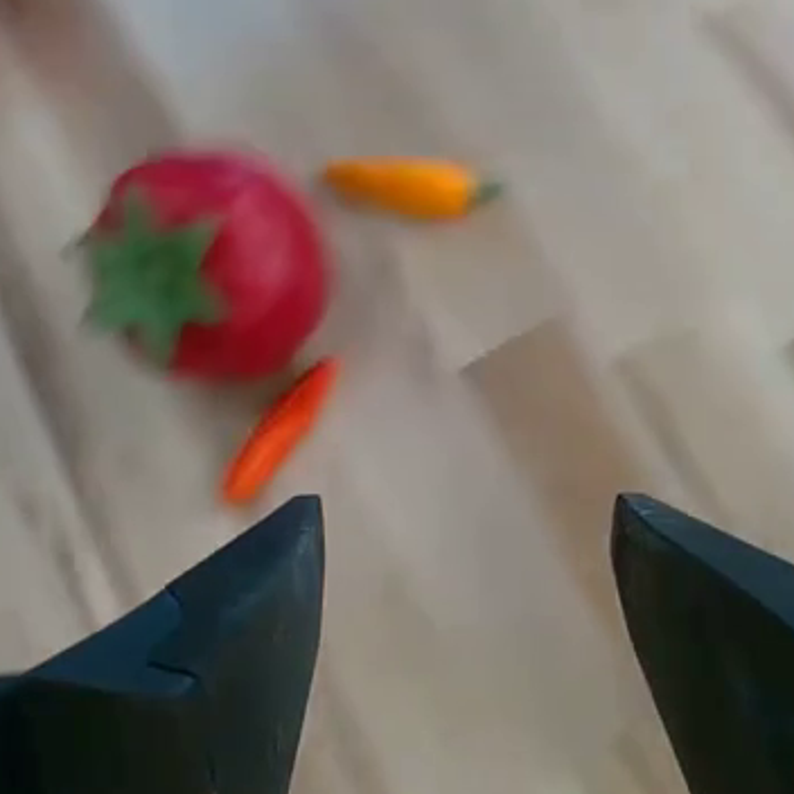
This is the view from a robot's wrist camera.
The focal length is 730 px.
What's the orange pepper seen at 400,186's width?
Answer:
Maybe 1.9 centimetres.
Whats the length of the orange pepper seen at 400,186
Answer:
It's about 5.8 centimetres long.
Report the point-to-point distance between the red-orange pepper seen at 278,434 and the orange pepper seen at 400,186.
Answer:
~9.0 centimetres
